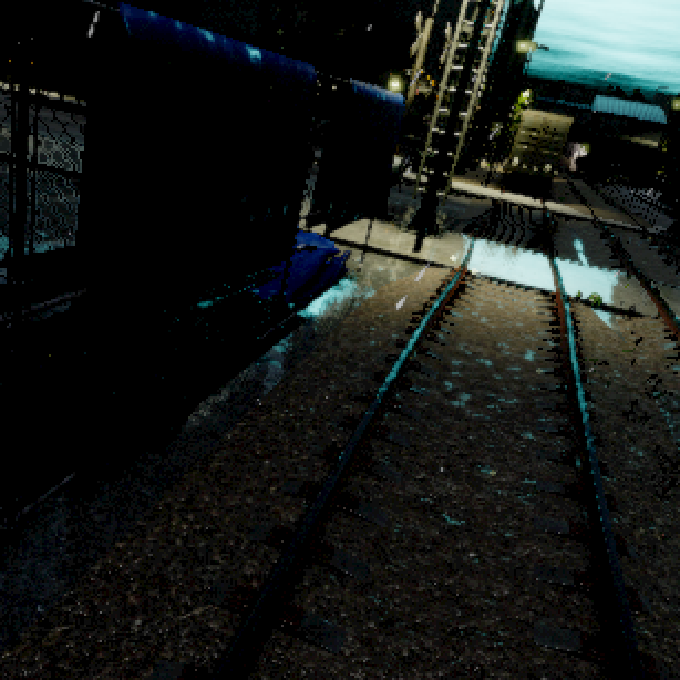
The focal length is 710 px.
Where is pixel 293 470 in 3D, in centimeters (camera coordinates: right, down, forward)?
(-40, 111, 578)

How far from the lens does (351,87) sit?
10.0 meters

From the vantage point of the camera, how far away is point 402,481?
6049 millimetres

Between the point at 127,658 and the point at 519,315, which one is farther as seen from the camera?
the point at 519,315

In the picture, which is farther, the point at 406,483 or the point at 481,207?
the point at 481,207

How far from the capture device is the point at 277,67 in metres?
6.67

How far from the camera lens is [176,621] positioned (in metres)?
3.78

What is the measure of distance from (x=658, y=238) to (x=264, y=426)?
3219cm

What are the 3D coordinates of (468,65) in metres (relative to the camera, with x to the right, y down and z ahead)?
(2.54, -5.54, 16.10)

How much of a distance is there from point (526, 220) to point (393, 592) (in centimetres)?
2794

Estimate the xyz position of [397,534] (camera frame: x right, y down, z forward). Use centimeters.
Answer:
(41, 148, 522)

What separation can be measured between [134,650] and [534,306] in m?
12.2

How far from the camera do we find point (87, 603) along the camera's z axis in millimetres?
3844

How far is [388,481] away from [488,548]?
102 centimetres

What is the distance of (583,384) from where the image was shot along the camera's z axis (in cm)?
990

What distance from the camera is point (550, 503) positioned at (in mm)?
6298

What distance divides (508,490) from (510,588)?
1533 millimetres

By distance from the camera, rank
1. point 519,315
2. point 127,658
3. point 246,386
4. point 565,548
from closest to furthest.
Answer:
point 127,658, point 565,548, point 246,386, point 519,315

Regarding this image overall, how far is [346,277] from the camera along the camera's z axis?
13815 mm

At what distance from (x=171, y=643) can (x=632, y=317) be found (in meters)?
14.0

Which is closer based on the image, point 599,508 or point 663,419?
point 599,508

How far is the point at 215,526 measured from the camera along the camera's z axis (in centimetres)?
482

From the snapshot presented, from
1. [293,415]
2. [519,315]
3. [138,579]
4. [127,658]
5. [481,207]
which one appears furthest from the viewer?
[481,207]
